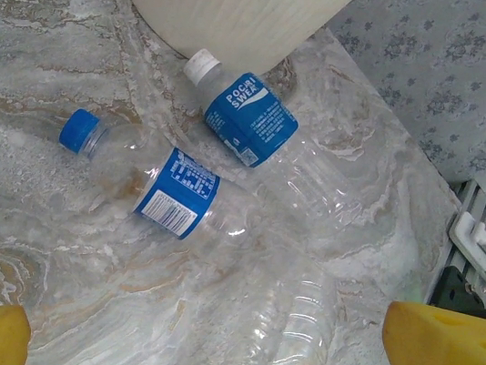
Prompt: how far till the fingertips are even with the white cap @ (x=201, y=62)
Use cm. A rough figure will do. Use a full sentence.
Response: Counting only the direction the gripper points, the white cap @ (x=201, y=62) is ahead of the jaw tips by 27cm.

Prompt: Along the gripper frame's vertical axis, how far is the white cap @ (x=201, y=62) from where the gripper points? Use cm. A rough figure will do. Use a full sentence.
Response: In the gripper frame, the vertical correction needed to align with the white cap @ (x=201, y=62) is 4cm up.

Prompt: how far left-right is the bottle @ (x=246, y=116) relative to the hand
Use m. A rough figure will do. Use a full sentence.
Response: In the left-right direction, the bottle @ (x=246, y=116) is displaced from the claw by 0.04m right.

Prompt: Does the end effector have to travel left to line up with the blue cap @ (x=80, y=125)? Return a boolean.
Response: True

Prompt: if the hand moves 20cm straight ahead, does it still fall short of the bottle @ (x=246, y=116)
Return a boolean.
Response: True

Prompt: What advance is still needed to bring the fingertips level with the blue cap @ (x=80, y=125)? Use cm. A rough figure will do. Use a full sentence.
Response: Along the tool axis, the blue cap @ (x=80, y=125) sits beyond the tool tip by 17cm.

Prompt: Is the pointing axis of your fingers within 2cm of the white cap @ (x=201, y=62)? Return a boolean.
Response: False

